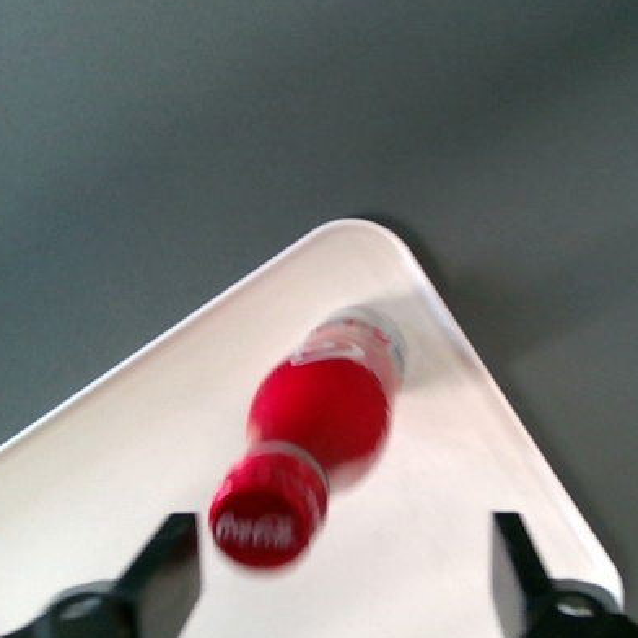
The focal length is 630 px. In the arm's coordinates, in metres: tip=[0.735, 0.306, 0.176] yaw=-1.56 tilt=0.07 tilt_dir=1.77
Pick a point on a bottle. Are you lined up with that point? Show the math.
Bottle: pixel (318, 428)
Going straight down, the gripper lands at: (358, 463)
Error right in the image ≈ -0.011 m
Error up in the image ≈ 0.014 m
Image right, in the arm's axes = (cos(yaw), sin(yaw)) = (cos(-1.56), sin(-1.56)) = (0.011, -1.000)
Image up, in the arm's axes = (-sin(yaw), cos(yaw)) = (1.000, 0.011)
Move = error right · image right + error up · image up = -0.011 · (0.011, -1.000) + 0.014 · (1.000, 0.011) = (0.014, 0.011) m
Goal = tip + move = (0.735, 0.306) + (0.014, 0.011) = (0.749, 0.317) m
Distance to move = √(0.014² + 0.011²) = 0.018 m
Lined up (within 0.02 m)? 0.018 < 0.02, so yes
